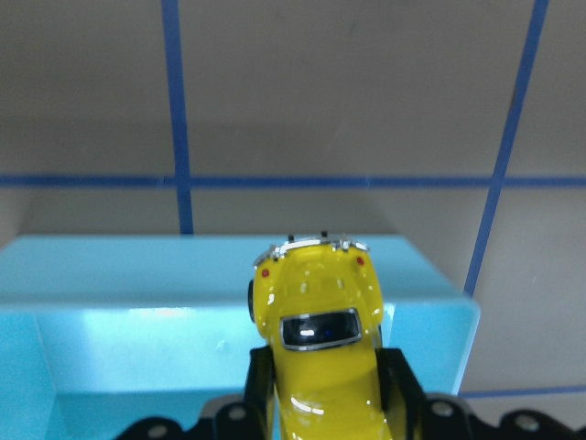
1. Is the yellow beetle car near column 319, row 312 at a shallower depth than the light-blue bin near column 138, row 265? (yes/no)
yes
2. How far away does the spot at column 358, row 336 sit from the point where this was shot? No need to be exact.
141 mm
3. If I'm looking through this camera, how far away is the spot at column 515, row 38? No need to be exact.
288 mm
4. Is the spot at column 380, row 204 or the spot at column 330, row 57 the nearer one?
the spot at column 330, row 57
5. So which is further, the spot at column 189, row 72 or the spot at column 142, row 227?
the spot at column 142, row 227
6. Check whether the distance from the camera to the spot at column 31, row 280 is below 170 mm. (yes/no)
no
